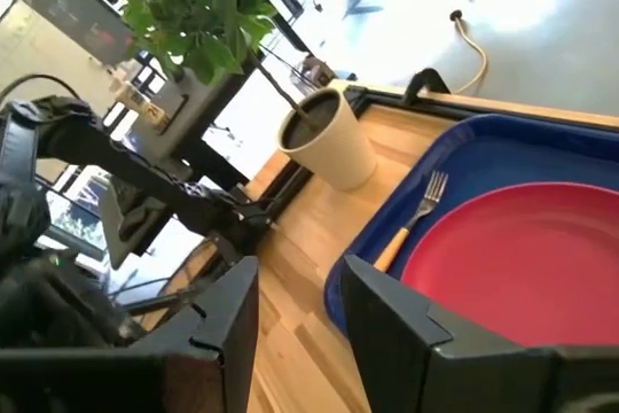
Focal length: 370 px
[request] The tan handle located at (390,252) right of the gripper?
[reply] yes
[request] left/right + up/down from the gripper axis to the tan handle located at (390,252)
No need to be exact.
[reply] right by 15 centimetres and down by 18 centimetres
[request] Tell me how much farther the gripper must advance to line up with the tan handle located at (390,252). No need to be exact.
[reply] 36 centimetres
